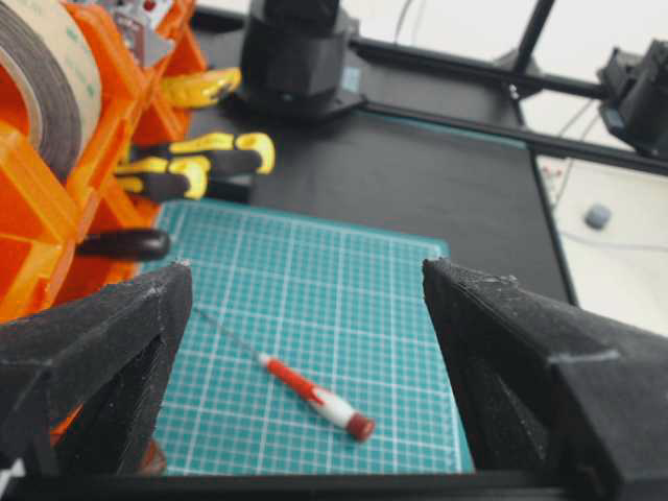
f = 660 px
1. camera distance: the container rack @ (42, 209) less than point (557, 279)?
yes
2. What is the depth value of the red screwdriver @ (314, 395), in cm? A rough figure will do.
52 centimeters
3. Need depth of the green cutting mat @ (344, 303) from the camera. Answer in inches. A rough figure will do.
24 inches
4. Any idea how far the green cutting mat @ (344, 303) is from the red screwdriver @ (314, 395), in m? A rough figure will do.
0.12 meters
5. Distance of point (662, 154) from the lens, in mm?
948 millimeters
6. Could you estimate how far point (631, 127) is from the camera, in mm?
951 millimeters
